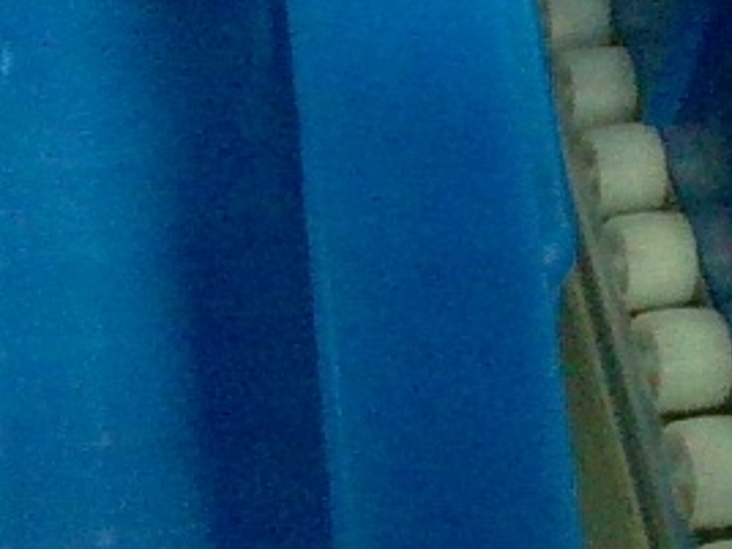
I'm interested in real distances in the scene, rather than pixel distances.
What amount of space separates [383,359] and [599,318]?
0.247 meters

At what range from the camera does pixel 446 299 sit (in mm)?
68

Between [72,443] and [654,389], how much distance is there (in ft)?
0.521

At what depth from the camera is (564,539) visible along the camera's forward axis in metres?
0.065

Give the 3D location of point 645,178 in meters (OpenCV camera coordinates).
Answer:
(0.085, -0.028, 0.337)

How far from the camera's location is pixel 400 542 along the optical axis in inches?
2.59

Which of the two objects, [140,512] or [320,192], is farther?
[140,512]

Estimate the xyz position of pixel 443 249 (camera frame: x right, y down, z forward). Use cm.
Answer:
(0.5, -0.1, 7.0)

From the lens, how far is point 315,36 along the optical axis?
7.5cm

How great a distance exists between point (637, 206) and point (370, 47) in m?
0.271

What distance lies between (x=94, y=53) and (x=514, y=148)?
20.7cm

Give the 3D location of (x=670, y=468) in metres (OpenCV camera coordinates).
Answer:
(0.081, 0.052, 0.290)

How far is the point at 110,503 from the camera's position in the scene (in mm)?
221

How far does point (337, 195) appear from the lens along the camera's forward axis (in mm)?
71

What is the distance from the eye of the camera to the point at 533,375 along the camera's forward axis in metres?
0.067

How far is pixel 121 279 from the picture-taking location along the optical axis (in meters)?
0.241

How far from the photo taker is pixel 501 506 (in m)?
0.066

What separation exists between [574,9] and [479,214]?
30.6 cm

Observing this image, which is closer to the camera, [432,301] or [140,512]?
[432,301]
